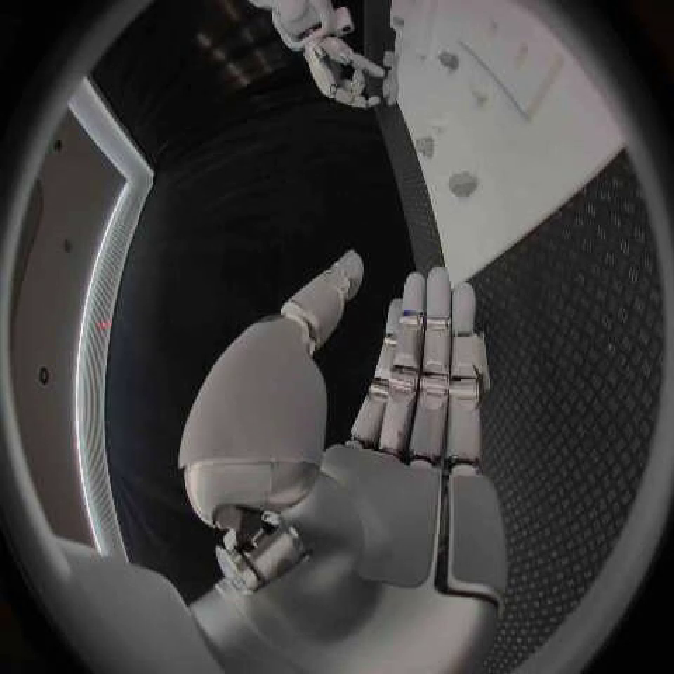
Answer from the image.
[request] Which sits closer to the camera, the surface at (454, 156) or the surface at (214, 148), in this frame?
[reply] The surface at (454, 156) sits closer.
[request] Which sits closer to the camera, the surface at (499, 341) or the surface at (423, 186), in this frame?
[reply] The surface at (499, 341) sits closer.
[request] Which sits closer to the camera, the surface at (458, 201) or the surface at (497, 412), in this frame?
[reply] The surface at (497, 412) sits closer.
